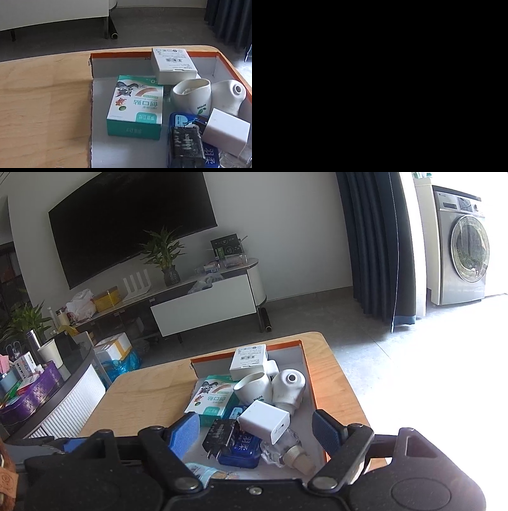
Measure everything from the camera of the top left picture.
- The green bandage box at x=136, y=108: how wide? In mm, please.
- 65 mm or so.
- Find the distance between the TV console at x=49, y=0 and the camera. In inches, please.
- I'd estimate 39.0 in.
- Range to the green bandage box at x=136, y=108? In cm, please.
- It's 30.2 cm away.
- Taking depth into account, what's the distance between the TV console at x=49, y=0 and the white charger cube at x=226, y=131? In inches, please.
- I'd say 42.1 in.
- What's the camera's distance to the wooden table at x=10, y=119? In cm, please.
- Roughly 31.9 cm.
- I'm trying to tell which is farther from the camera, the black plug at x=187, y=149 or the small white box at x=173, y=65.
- I'd go with the small white box.
